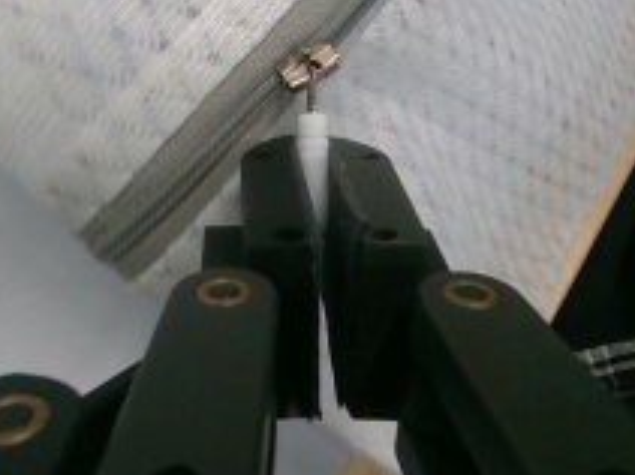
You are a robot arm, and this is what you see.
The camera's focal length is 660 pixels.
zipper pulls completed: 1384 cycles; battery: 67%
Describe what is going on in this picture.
A dark two-fingered gripper is holding the white pull tab of a zipper. The zipper has a grey tape and runs diagonally across pale textured fabric.
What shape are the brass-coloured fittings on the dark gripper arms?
They are round rings with a dark centre.
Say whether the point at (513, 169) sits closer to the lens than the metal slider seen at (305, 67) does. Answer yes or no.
no
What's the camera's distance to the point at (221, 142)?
That's 11.7 centimeters.
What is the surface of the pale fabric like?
It has a textured, mesh-like weave with small dimples.
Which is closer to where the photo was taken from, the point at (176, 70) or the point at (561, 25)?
I'd say the point at (176, 70).
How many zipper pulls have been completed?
1384 cycles
